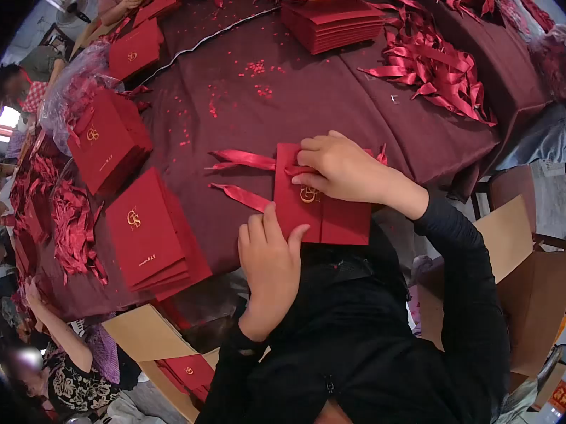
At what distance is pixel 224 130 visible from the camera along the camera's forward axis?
32.0 centimetres

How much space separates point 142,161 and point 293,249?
300 millimetres

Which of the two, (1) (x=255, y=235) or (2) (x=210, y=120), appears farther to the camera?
(2) (x=210, y=120)

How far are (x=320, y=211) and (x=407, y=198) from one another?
0.398ft

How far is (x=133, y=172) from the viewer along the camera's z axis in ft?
1.02

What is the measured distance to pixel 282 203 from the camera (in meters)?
0.30

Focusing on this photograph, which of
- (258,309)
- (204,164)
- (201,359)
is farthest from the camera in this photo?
(201,359)

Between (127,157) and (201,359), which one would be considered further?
(201,359)

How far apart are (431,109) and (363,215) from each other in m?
0.23

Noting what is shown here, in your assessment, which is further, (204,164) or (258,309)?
(204,164)

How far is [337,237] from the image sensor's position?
299 mm

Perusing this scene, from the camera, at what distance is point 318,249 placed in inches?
15.38

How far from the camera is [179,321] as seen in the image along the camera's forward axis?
0.97m

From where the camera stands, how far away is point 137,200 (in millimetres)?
275

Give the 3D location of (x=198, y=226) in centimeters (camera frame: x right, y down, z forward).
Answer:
(-13.0, 2.2, 31.7)

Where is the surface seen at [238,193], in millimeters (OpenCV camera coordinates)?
(-65, -27, 316)

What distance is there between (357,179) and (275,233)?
113mm

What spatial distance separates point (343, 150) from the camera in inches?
9.62

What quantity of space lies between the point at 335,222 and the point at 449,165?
8.94 inches

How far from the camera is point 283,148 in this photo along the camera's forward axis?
0.29 meters

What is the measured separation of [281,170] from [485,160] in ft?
1.62

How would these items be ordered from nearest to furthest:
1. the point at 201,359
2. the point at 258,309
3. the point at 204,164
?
the point at 258,309
the point at 204,164
the point at 201,359

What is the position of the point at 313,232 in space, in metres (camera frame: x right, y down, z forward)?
(0.042, 0.028, 0.301)
